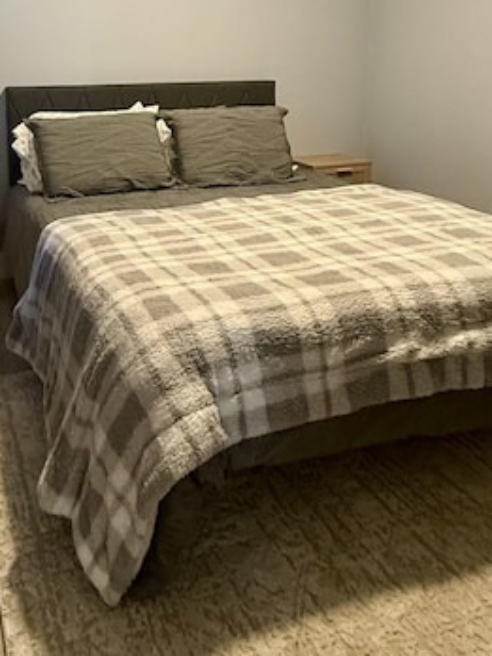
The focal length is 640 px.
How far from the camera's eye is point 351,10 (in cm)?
378

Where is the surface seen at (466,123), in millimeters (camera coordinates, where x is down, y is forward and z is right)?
(-1132, 3448, 1187)

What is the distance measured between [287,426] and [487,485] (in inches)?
31.7

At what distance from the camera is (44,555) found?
5.76 ft

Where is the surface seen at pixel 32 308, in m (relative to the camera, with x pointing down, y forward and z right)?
(-0.09, 2.22, -0.74)

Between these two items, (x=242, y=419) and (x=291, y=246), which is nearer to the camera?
(x=242, y=419)

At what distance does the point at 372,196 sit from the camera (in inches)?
106

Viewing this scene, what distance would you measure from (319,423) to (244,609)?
0.43 m

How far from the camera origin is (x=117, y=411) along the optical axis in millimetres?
1547

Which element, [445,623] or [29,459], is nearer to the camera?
[445,623]

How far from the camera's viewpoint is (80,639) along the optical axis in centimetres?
156

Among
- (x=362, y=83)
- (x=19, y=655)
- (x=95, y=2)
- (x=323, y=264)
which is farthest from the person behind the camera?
(x=362, y=83)

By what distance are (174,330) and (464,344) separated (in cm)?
77

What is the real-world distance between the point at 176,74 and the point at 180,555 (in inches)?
103

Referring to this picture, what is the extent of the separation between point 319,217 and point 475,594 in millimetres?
1161

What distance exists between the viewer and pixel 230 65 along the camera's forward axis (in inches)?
140

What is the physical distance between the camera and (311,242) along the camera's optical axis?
2.08 metres

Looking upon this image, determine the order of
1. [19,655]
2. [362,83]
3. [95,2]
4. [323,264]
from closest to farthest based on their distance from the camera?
[19,655] < [323,264] < [95,2] < [362,83]

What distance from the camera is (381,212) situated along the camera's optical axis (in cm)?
244

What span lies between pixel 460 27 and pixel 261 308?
257 cm

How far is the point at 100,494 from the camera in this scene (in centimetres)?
161

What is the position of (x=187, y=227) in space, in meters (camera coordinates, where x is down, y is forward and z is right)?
(-0.36, 2.19, -0.21)

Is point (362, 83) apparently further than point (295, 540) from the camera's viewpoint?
Yes
